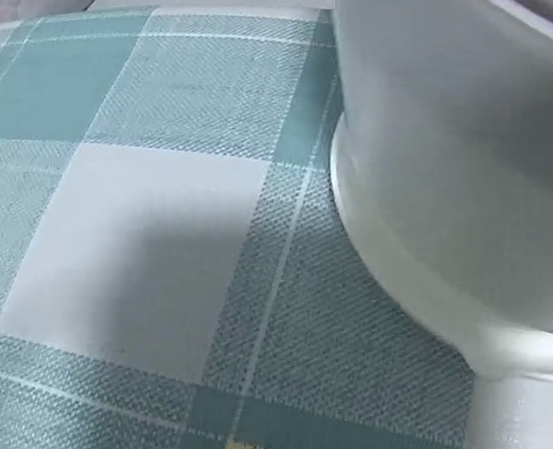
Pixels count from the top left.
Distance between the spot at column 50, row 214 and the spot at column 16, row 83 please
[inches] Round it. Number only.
3
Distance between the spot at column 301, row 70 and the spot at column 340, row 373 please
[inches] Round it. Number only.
4
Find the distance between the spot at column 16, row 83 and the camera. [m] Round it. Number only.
0.20
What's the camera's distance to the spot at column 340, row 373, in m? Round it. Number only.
0.13
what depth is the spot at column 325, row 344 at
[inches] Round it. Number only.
5
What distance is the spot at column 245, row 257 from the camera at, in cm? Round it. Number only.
15
